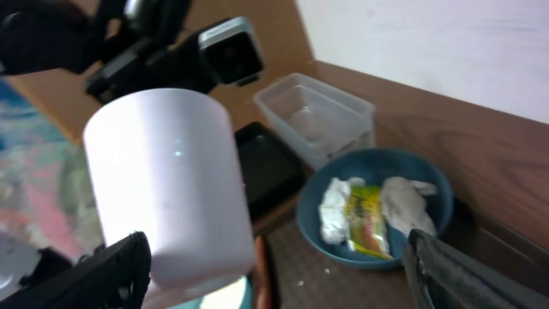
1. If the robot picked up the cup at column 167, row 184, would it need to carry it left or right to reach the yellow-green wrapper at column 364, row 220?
right
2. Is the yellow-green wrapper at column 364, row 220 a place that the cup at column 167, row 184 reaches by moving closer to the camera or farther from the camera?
farther
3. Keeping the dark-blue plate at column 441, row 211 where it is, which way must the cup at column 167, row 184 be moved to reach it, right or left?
right
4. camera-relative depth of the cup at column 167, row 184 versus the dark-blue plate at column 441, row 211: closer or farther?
closer
